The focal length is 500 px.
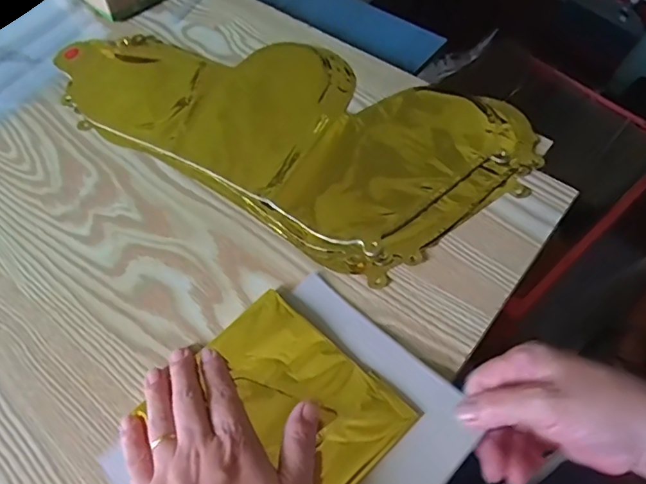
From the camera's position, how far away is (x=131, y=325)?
37.2cm

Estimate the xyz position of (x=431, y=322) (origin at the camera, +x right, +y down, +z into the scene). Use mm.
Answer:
(81, 60, 368)

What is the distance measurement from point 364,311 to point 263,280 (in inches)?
3.26

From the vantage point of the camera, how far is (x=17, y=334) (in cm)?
37.1

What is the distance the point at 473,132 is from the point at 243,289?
0.26m

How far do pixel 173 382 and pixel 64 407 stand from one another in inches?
3.22

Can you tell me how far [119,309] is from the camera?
380 mm

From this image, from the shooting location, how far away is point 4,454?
324 millimetres

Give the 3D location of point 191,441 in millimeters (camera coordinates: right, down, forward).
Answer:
(-77, 116, 290)

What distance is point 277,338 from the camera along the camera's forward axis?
0.35 m

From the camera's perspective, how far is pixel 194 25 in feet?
1.89

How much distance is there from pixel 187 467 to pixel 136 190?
25.6 centimetres

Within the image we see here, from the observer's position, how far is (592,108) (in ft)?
2.88

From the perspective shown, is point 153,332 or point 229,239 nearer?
point 153,332

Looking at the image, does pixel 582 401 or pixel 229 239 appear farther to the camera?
pixel 229 239

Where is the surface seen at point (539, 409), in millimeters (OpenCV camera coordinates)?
(124, 96, 284)

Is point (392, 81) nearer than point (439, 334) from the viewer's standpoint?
No

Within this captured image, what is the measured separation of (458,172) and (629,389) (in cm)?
22.0

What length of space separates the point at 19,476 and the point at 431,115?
43.3 centimetres

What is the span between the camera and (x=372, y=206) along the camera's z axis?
0.42 meters

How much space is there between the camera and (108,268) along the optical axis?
0.40 m

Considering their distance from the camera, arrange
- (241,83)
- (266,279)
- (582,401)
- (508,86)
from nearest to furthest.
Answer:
(582,401), (266,279), (241,83), (508,86)

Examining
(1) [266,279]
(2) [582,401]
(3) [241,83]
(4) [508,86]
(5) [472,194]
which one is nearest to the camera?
(2) [582,401]
